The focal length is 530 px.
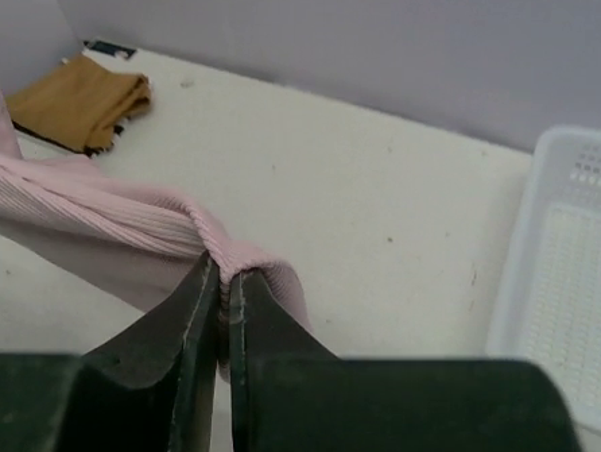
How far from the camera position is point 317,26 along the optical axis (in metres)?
0.783

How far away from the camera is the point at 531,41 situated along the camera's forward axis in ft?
2.171

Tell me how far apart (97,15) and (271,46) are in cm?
38.1

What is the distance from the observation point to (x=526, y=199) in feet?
2.008

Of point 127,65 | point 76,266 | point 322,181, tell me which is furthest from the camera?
point 127,65

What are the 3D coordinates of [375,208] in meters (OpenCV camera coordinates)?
(0.101, -0.025, 0.734)

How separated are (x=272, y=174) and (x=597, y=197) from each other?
16.84 inches

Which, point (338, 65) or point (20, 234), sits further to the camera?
point (338, 65)

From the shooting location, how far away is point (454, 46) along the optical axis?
0.712 meters

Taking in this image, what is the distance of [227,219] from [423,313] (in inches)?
11.41

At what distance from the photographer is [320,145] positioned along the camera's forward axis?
81.2 cm

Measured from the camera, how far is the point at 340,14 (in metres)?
0.748

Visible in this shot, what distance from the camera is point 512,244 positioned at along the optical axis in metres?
0.593

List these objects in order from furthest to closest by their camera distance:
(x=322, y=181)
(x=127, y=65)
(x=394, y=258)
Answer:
(x=127, y=65) → (x=322, y=181) → (x=394, y=258)

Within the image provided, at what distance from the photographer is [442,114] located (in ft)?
2.659

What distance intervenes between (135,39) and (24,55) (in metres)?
0.213

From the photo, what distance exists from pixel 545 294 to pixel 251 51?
22.65 inches

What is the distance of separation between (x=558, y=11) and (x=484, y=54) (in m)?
0.102

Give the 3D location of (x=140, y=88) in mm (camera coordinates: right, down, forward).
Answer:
(-267, -230, 855)

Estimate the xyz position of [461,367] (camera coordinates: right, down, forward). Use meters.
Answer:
(0.010, 0.009, 0.034)

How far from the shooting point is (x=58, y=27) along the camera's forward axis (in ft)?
3.286

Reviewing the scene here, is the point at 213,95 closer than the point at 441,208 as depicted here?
No
